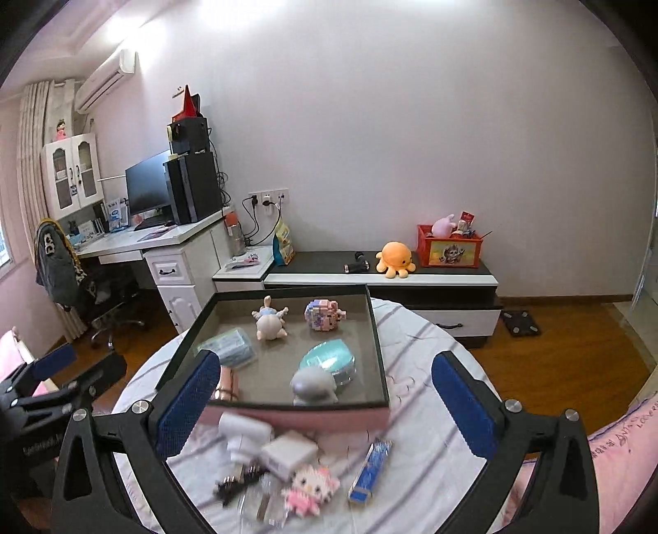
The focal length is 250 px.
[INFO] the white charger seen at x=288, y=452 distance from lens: 8.2 inches.
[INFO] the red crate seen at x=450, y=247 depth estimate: 45.8 inches.
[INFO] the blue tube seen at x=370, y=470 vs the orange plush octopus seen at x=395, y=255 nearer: The blue tube.
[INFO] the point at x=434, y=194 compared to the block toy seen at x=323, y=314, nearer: The block toy seen at x=323, y=314.
